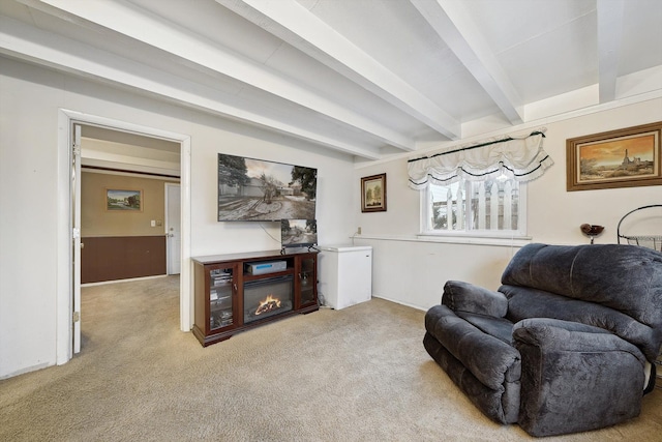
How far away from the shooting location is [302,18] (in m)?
1.43

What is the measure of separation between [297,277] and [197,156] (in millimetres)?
1791

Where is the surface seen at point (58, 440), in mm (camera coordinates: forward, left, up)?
(1299, 1433, -1153)

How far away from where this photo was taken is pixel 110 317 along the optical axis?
9.66 feet

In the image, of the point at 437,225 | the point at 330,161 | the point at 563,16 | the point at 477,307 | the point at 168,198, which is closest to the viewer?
the point at 563,16

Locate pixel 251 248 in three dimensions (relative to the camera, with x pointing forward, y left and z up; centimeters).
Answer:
(318, 102, -36)

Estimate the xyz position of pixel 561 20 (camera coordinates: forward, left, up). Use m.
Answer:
(1.54, -1.44, 1.25)

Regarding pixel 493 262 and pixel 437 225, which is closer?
pixel 493 262

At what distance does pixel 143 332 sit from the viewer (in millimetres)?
2555

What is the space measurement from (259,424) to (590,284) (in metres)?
2.29

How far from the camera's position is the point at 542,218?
2.48 metres

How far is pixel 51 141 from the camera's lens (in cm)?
197

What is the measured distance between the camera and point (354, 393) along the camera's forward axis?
168cm

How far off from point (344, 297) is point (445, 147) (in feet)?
7.86

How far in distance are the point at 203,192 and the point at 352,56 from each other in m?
2.07

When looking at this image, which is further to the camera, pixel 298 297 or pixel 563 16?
pixel 298 297

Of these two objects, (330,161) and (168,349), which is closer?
(168,349)

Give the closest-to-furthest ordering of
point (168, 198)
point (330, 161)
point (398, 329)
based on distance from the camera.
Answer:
1. point (398, 329)
2. point (330, 161)
3. point (168, 198)

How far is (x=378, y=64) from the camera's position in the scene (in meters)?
1.93

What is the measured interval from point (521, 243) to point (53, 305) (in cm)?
427

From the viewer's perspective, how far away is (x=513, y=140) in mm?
2637

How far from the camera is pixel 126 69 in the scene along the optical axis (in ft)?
6.13

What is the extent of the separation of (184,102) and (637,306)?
11.6 ft
